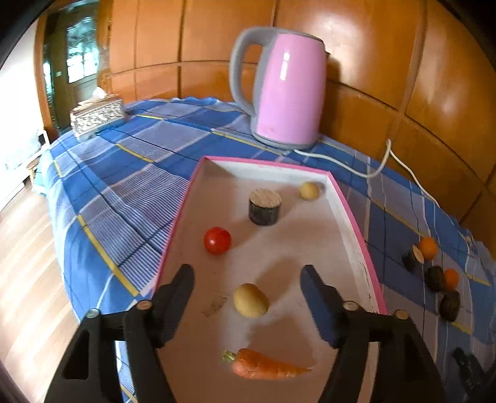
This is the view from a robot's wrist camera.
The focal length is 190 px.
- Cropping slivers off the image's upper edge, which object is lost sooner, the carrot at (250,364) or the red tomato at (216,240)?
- The red tomato
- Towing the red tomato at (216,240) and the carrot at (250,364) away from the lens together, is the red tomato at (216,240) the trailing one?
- No
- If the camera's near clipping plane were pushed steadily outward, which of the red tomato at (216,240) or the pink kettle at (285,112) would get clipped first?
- The red tomato
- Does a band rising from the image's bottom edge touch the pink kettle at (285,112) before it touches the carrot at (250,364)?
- No
